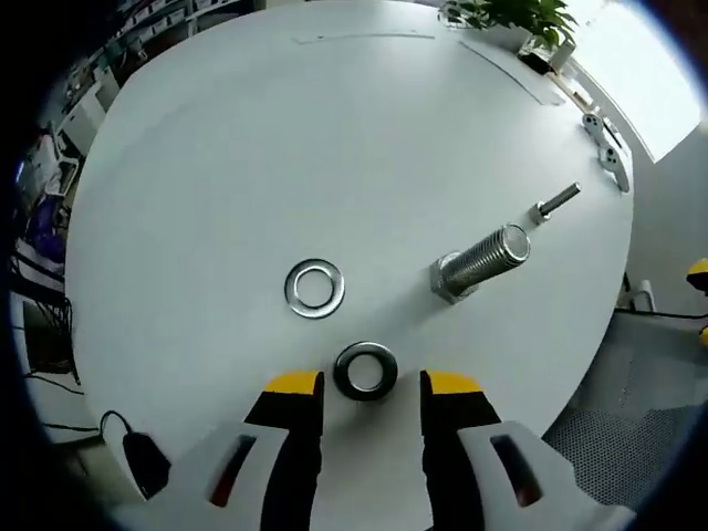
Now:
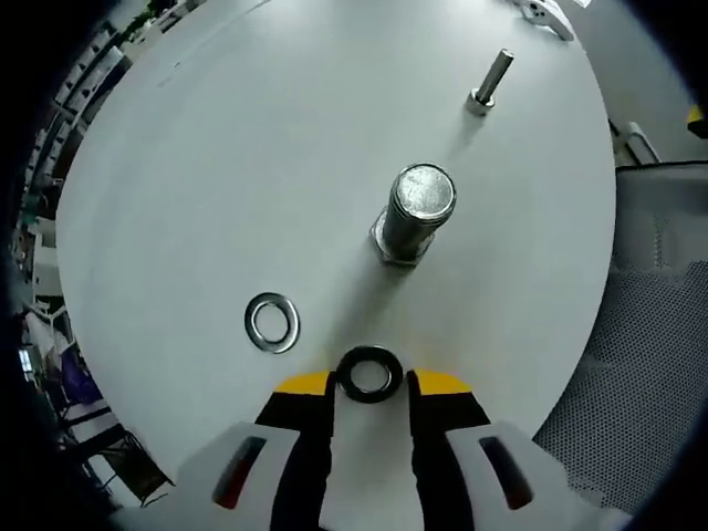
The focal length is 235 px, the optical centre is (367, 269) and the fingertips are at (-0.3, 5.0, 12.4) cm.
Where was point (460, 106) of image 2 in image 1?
[524, 210]
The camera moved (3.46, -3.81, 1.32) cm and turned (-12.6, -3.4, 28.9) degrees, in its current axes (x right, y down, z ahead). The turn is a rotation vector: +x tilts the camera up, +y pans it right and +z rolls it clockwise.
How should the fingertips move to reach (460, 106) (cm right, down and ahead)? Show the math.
Same point in image 1: (524, 210)
Lens distortion: large, but it mostly cancels out here
With the camera's turn undone = (524, 210) rotated by (12.6, 3.4, -28.9) degrees = (495, 61)
Parallax in y = 61 − 106 = -45 px
Pixels from centre = 61 − 269 = -208 px
Depth = (focal length × move down − pixels from centre × move ahead) ÷ parallax = (235 × (-3.81) − (-208) × 1.32) ÷ (-45) = (-895.35 − (-274.56)) ÷ (-45) = -620.79 ÷ (-45) = 13.8 cm
Right of the camera ≈ 7.2 cm
Down from the camera ≈ -12.5 cm
Offset = (right, down, depth) − fingertips = (7.2, -12.5, 13.8) − (-0.3, 5.0, 12.4) = (7.5, -17.5, 1.4) cm
Would the fingertips close on that exact spot? no
